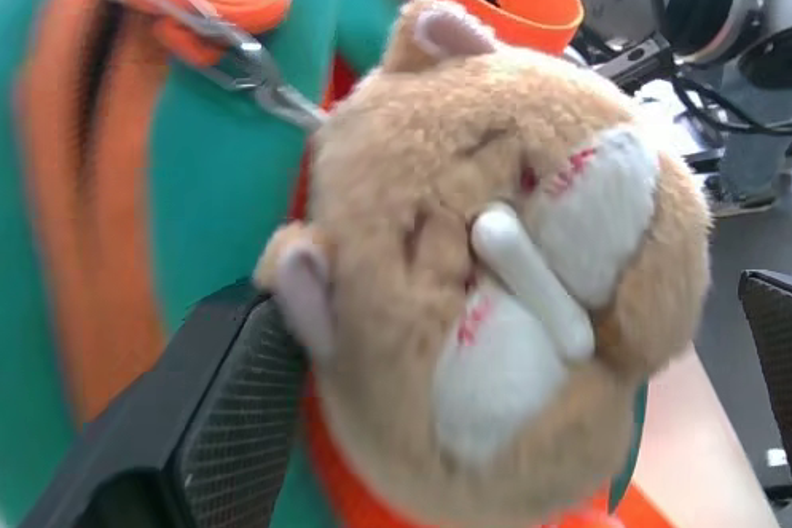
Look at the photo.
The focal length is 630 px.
In the real world, how wide is the plush toy?
0.06m

Estimate the camera's range to the plush toy.
0.09m

